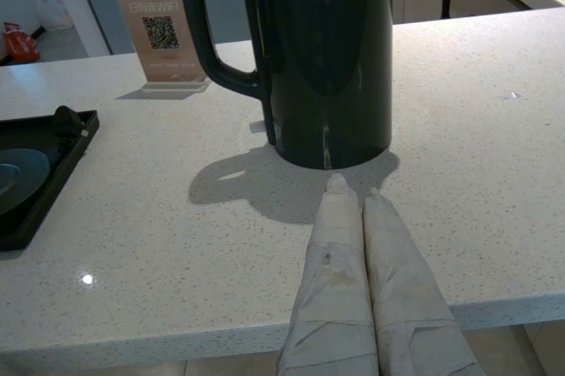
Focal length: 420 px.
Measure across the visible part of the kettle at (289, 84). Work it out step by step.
Real size ≈ 17.2 cm
Endpoints: (218, 84), (391, 84)
Apparent size = 391 - 218 = 173 px
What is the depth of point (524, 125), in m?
0.479
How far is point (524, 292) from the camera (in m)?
0.321
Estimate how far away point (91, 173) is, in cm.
47.1
